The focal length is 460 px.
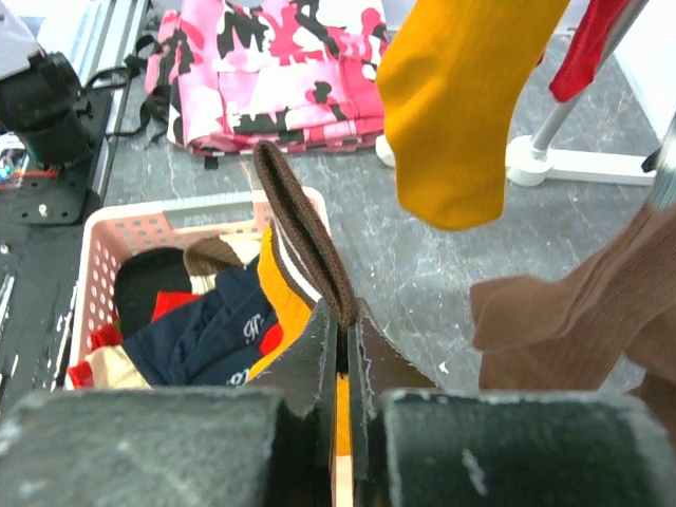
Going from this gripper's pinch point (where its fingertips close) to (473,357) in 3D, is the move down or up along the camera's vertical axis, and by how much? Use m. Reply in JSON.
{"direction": "down", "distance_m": 0.085}

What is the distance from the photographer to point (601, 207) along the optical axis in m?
0.543

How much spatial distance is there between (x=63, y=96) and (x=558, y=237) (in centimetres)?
53.9

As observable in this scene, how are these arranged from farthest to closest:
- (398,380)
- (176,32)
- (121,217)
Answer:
(176,32) > (121,217) > (398,380)

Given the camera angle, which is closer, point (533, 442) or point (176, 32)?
point (533, 442)

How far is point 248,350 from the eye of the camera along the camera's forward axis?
0.399m

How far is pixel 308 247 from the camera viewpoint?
0.133 meters

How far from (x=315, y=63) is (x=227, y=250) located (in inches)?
11.40

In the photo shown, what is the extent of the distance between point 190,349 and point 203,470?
374 mm

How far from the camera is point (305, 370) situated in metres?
0.087

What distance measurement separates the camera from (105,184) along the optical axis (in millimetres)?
525

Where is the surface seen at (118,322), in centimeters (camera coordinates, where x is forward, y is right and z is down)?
(40.3, -19.2, 6.1)

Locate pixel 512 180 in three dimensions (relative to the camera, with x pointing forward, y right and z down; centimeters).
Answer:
(55.2, 21.4, -9.0)

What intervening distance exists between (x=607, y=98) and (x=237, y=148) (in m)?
0.521

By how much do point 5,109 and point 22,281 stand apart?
0.537 ft

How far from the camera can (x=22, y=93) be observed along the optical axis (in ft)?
1.364

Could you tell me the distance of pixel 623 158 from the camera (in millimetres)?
559

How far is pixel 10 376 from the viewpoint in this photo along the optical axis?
0.416 m

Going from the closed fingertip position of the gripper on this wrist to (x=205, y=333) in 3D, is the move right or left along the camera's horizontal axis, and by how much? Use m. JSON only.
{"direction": "left", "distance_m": 0.116}

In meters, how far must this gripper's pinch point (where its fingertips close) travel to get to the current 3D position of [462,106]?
0.140

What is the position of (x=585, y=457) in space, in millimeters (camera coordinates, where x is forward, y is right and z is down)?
(31, 17, 14)

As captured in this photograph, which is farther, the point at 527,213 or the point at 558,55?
the point at 558,55

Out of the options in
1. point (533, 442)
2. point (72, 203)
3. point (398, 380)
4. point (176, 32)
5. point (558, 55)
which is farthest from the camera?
point (558, 55)

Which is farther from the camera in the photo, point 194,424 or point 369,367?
point 369,367

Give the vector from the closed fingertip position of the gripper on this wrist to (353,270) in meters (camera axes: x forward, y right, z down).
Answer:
(0.336, 0.014, 0.001)

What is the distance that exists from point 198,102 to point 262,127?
8.0 cm

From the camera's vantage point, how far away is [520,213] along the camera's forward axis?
1.745 ft
